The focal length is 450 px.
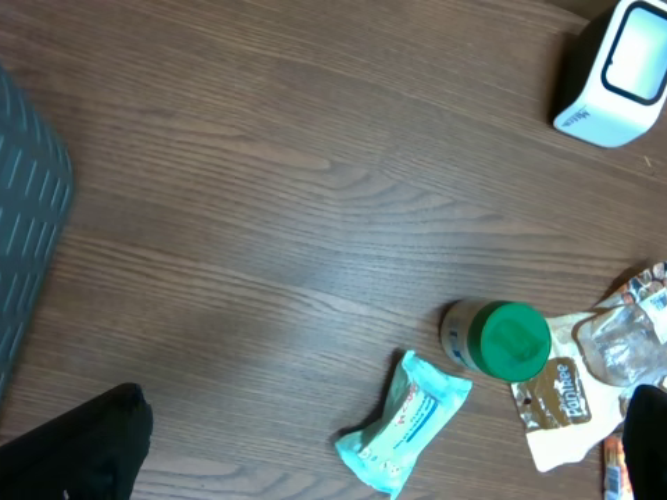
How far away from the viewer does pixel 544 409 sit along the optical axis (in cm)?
43.7

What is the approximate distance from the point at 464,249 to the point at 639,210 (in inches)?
8.86

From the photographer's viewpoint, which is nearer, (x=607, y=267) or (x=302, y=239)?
(x=302, y=239)

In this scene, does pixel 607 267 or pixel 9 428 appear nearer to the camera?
pixel 9 428

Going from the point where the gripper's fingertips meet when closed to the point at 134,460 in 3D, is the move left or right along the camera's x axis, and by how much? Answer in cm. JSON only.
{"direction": "left", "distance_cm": 4.7}

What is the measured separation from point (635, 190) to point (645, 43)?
0.160 m

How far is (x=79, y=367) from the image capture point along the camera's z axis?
1.266 feet

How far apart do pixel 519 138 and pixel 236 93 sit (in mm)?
291

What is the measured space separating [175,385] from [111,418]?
0.334 metres

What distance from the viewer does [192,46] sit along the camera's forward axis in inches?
16.55

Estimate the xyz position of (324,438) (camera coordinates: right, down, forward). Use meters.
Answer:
(-0.007, 0.171, 0.411)

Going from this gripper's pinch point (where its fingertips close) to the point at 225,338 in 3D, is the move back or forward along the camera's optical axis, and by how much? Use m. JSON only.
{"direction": "forward", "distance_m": 0.310}

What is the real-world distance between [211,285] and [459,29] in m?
0.361

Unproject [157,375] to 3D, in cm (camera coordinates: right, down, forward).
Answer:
(-14.8, 10.7, 39.5)

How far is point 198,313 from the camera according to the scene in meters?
0.403

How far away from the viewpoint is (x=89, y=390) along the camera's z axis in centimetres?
38.6

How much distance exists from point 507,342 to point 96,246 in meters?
0.351

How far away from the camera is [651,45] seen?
1.339 ft

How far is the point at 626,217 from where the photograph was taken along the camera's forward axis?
0.482 m

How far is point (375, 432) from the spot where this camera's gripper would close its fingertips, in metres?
0.318

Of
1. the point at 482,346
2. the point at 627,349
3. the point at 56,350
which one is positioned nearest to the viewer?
the point at 482,346

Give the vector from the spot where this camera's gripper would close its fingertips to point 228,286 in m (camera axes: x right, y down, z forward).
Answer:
(-0.099, -0.001, 0.314)

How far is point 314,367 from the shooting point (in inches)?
16.33

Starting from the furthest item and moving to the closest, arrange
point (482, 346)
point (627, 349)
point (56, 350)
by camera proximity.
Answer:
1. point (627, 349)
2. point (56, 350)
3. point (482, 346)

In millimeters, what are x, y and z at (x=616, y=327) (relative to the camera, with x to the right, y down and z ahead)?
(291, 79, 438)

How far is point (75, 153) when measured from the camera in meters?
0.398

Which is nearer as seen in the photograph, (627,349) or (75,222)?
(75,222)
